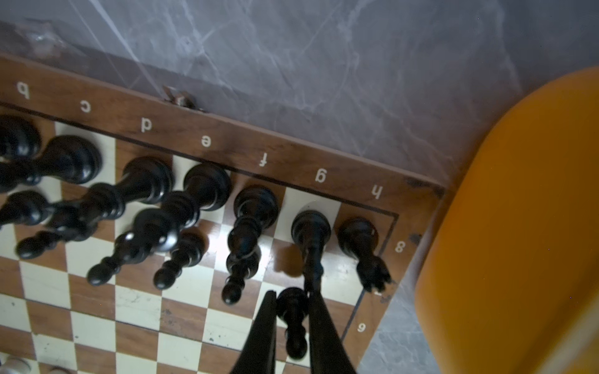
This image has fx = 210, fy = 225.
> What is the distance between the camera and the black pawn at pixel (294, 318) in cm? Format: JSON
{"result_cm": 8.2}
